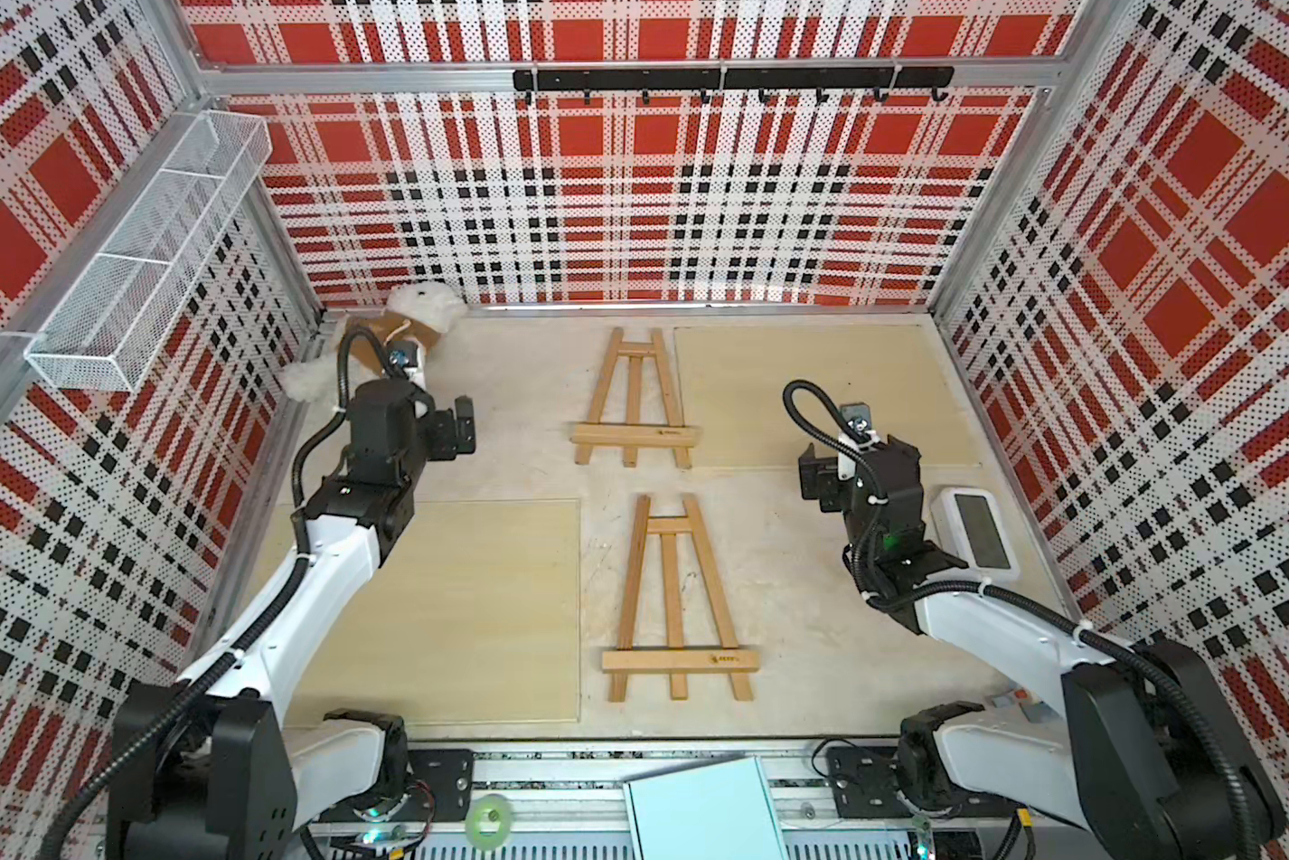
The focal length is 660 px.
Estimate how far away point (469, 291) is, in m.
1.263
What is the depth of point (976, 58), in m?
0.911
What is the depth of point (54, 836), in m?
0.366
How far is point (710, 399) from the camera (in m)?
1.101
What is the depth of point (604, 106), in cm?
97.2
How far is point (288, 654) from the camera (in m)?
0.464
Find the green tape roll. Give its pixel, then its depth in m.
(496, 803), 0.741 m
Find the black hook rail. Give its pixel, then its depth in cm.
(763, 79), 90.1 cm
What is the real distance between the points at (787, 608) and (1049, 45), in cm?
84.1
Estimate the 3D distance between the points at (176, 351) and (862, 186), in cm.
106.1
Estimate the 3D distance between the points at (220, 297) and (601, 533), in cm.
66.9
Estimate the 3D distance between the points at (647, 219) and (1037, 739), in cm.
87.0
